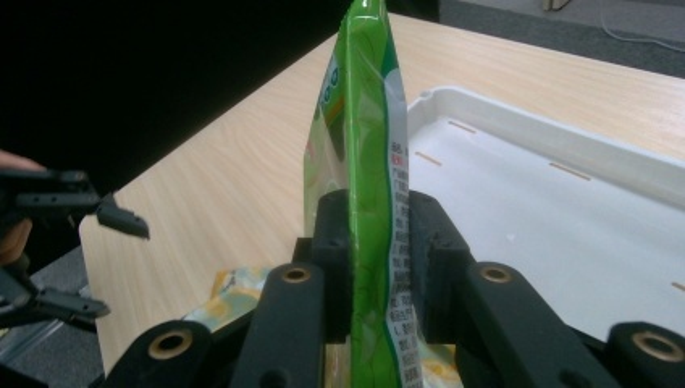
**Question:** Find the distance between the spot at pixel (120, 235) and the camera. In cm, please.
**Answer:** It's roughly 46cm from the lens.

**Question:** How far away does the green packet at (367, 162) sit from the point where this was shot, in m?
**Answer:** Estimated at 0.08m.

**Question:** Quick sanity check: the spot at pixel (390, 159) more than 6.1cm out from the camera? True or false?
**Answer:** true

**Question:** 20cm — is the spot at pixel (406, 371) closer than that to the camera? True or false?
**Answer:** true

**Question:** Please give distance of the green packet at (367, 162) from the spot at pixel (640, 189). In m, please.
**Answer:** ~0.31m

